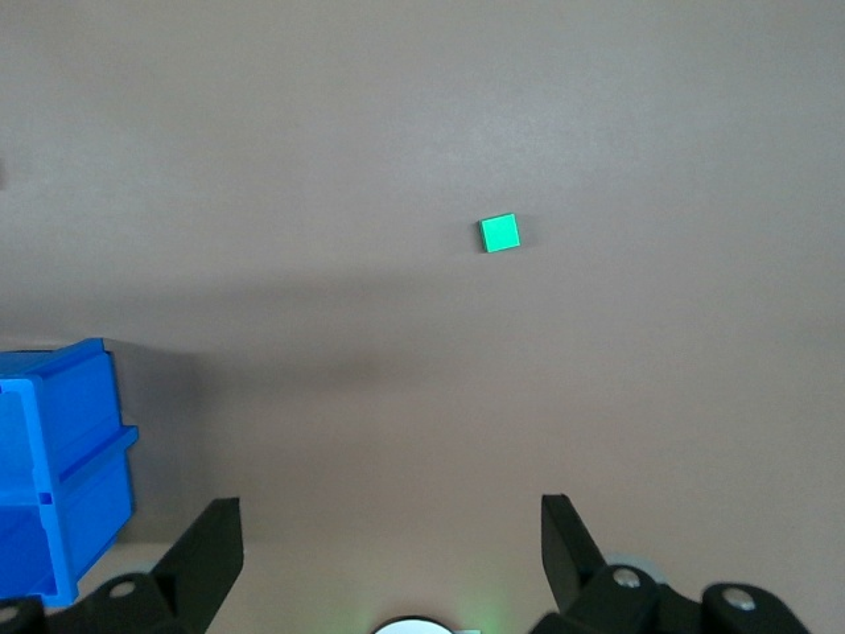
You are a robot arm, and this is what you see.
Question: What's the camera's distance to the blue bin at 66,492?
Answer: 0.522m.

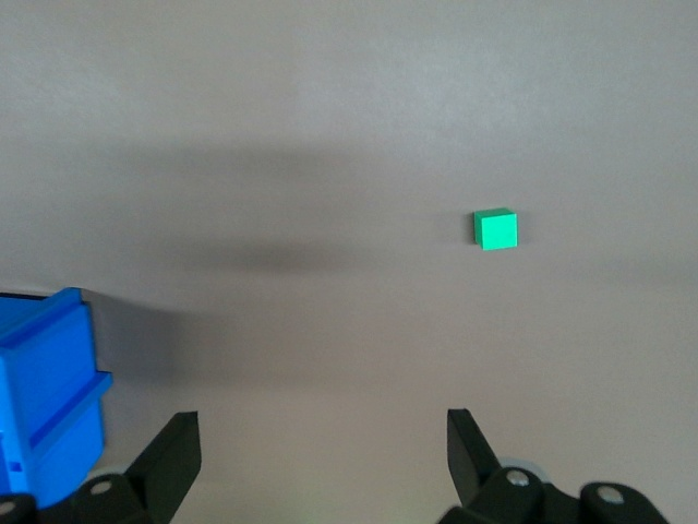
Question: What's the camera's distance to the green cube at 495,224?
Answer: 0.431m.

